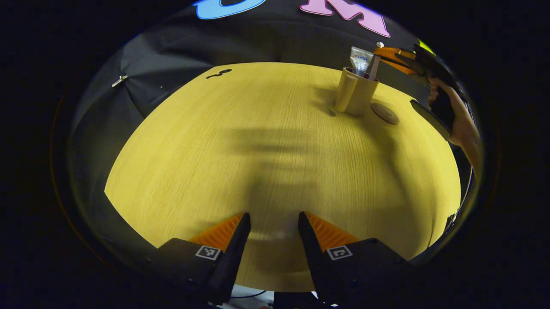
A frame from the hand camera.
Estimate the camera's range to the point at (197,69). 47.1 cm
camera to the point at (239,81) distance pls 34.6 cm
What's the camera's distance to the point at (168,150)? 19.9 cm
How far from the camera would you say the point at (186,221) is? 13.2 cm
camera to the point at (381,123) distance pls 23.6 cm
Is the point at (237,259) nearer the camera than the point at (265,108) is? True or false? true
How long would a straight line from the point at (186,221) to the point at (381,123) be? 41.6 cm
